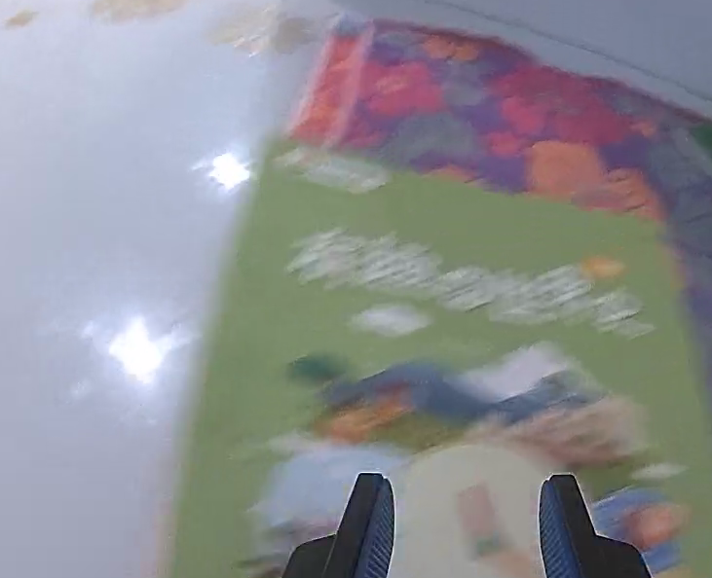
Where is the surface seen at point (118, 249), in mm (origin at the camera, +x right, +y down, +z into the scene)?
(-112, -20, 267)

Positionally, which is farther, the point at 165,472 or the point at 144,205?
the point at 144,205

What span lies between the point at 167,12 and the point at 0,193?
210 mm

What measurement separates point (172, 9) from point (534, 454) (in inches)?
16.44

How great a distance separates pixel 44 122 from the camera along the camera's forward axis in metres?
0.32

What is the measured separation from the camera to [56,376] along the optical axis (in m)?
0.22

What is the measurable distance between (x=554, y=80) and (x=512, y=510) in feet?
1.15

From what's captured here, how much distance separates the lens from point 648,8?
43.2 cm

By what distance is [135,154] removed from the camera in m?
0.31

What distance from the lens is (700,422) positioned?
169 millimetres

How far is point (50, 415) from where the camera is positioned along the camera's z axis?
213 millimetres

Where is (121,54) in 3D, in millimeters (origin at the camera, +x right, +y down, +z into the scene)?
(-167, -162, 371)

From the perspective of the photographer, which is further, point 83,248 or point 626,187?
point 626,187

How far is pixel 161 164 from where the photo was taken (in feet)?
1.00

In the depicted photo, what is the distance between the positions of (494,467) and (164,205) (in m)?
0.21

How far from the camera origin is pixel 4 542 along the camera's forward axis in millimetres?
179

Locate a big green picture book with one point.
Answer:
(449,371)

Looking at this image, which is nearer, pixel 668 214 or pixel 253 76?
pixel 668 214
